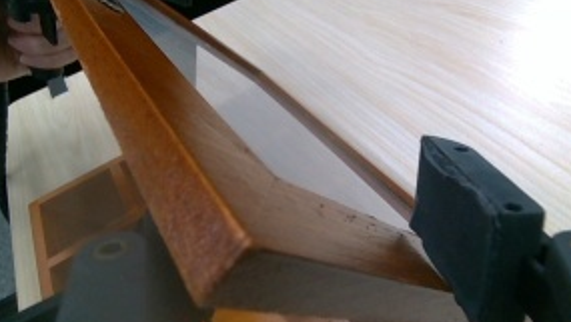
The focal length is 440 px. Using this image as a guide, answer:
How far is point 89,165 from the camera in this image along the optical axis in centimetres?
41.6

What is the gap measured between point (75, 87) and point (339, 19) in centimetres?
33.1

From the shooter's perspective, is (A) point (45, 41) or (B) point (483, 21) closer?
(A) point (45, 41)

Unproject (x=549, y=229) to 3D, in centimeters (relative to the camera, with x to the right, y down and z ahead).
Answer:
(16.6, 4.3, 27.3)

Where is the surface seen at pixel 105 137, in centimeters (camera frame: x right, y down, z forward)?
(-18.4, -2.5, 44.4)

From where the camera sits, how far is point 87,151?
43.3 centimetres

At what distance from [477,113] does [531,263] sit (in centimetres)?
31.7

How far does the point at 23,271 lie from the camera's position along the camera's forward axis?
34.0 cm

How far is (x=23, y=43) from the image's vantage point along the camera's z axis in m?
0.313

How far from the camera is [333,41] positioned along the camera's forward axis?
482 mm

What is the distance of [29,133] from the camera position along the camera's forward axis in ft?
1.560

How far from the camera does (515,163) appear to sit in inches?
12.39

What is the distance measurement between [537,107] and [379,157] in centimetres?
13.6

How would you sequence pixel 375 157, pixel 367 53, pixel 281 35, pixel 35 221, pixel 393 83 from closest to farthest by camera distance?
pixel 35 221
pixel 375 157
pixel 393 83
pixel 367 53
pixel 281 35

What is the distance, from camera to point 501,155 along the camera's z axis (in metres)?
0.322

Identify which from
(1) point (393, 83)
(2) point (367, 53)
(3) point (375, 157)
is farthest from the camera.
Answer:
(2) point (367, 53)

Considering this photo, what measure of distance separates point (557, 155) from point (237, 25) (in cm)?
39.6

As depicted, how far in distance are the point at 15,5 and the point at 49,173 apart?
21.8 cm

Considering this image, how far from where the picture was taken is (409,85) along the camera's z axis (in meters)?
0.401

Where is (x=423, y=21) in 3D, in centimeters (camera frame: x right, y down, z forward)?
(15.2, -15.5, 47.2)

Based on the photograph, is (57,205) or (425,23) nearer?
(57,205)

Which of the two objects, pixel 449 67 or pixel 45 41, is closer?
pixel 45 41

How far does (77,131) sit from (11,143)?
0.078 m
